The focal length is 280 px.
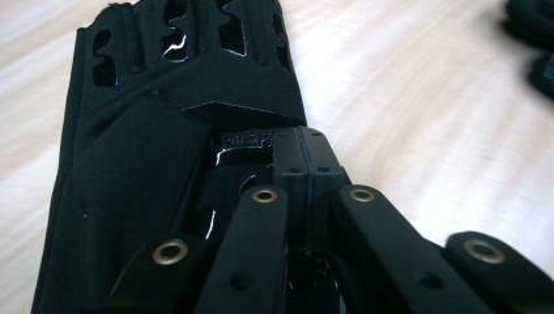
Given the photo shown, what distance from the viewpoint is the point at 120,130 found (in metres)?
0.10

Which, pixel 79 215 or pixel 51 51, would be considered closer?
pixel 79 215

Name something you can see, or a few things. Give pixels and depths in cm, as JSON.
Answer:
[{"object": "black glove", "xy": [162, 151], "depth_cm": 9.8}]

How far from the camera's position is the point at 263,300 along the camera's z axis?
0.151 feet

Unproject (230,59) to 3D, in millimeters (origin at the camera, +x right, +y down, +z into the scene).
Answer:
(-19, -39, 113)

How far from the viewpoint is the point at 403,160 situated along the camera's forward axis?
11.9 cm

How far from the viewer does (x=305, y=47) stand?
0.14 metres

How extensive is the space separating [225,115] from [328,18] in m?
0.09

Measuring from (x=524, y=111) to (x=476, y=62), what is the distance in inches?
1.23

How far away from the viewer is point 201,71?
10.9 cm

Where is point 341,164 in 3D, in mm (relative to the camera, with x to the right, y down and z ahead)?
(27, 3, 119)

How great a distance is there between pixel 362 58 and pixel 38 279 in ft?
0.51

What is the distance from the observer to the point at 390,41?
0.14 metres

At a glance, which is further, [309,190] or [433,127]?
[433,127]

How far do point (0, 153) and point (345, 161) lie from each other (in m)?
0.15

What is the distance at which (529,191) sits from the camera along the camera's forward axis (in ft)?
0.37

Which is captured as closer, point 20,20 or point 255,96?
point 255,96

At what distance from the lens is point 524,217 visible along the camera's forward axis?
0.361 ft
